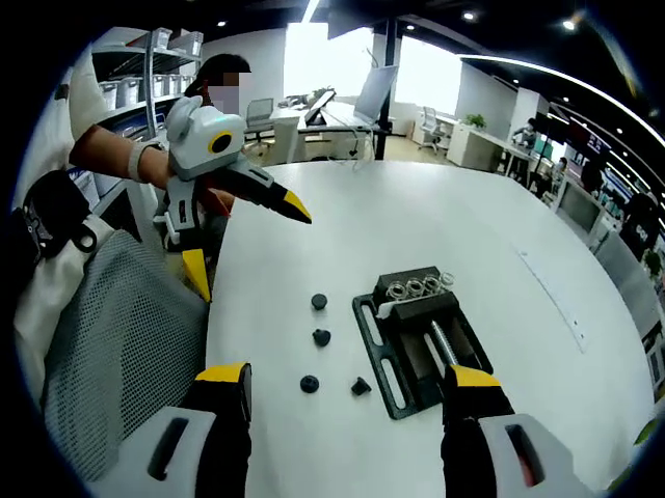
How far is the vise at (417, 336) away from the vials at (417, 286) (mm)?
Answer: My estimate is 55mm.
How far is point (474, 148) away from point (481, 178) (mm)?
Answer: My estimate is 3143mm.
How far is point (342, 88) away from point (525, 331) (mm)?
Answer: My estimate is 4196mm.
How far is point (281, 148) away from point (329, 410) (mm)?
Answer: My estimate is 2504mm.
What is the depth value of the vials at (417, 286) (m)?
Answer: That's 0.235m.
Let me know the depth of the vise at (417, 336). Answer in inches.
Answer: Looks like 8.4in.
